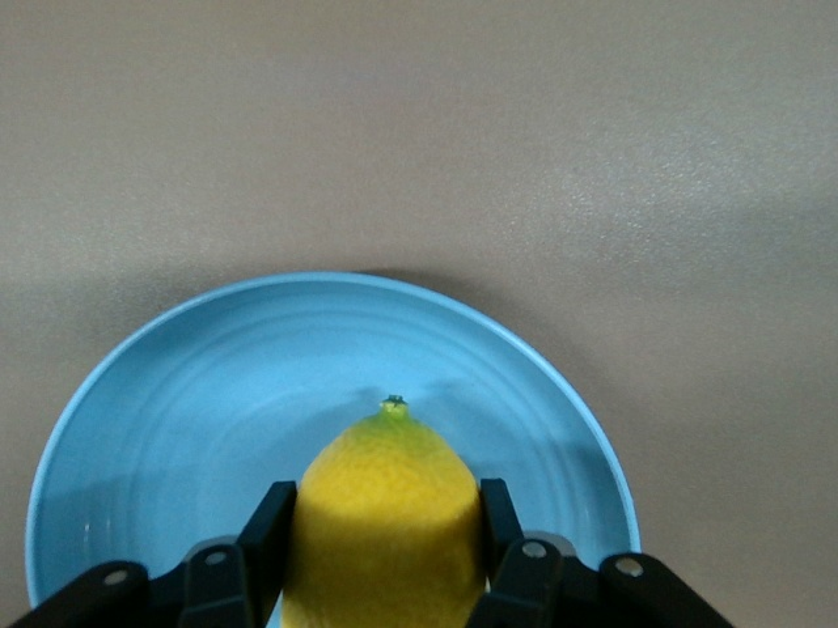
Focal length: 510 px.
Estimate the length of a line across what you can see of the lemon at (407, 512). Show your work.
Real size ≈ 4.9 cm
Opposite edges: (295, 512), (479, 512)
Size in the image = 479 − 295 = 184 px
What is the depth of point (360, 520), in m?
0.123
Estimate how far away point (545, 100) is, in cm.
16.7
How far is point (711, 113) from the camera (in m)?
0.165
